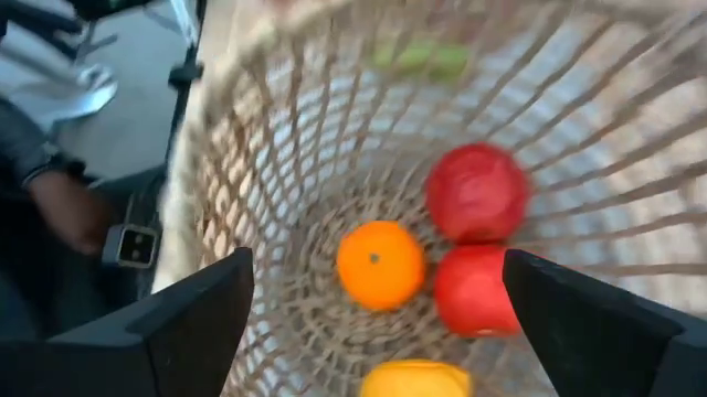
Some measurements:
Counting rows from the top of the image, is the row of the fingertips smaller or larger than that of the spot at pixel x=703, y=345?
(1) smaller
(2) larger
(1)
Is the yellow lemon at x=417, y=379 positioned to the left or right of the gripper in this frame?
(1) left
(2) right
(2)
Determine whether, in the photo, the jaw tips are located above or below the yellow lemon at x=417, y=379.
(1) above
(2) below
(1)
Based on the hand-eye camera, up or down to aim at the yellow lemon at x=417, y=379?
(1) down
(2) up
(1)
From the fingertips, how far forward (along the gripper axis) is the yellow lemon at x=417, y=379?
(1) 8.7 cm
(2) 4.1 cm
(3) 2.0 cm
(1)
